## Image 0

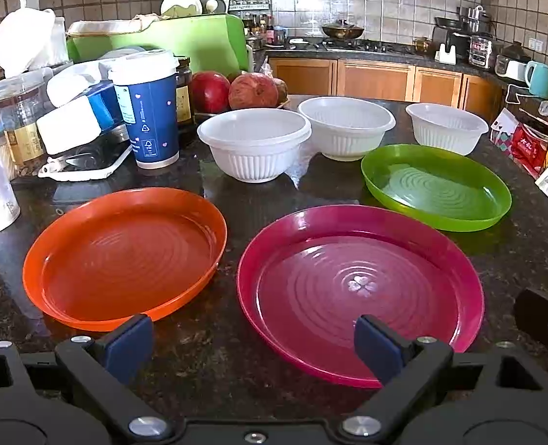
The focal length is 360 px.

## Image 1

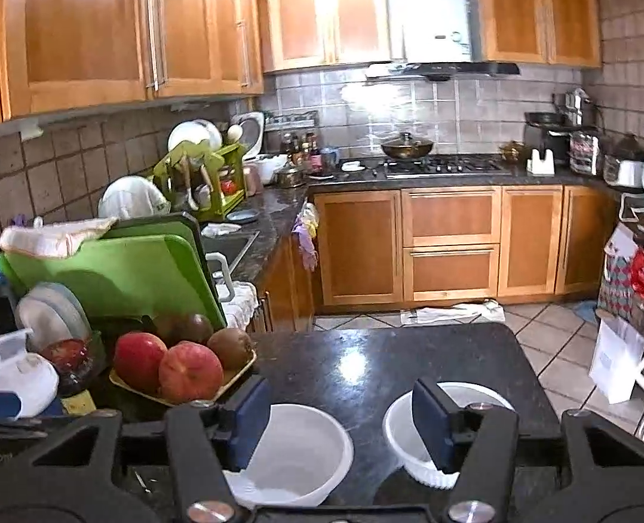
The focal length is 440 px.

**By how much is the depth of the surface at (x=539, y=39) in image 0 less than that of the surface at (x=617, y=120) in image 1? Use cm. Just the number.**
46.0

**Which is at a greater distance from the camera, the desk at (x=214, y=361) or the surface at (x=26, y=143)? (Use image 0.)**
surface at (x=26, y=143)

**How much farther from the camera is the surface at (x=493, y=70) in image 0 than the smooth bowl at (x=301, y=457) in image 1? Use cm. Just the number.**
182.4

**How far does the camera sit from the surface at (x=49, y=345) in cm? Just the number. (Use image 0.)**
22.3

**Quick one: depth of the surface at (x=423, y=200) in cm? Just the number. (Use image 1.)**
254.2

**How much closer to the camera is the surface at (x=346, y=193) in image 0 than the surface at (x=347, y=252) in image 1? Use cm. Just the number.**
229.9

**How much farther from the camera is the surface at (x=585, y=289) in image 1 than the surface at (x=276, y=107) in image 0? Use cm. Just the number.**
203.4

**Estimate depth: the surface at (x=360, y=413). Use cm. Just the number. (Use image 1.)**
51.4

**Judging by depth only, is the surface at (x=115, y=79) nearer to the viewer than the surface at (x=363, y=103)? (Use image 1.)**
yep

